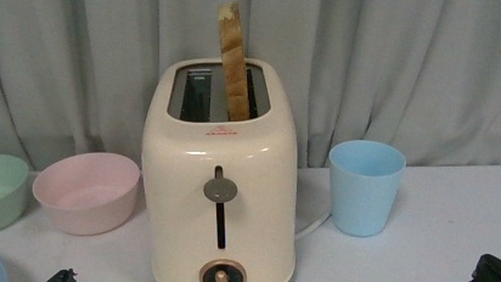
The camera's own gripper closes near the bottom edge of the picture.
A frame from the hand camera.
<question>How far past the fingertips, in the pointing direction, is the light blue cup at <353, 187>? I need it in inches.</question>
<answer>12.8 in</answer>
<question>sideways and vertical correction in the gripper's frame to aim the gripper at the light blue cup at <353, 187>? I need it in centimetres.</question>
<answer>right 12.7 cm and down 18.9 cm</answer>
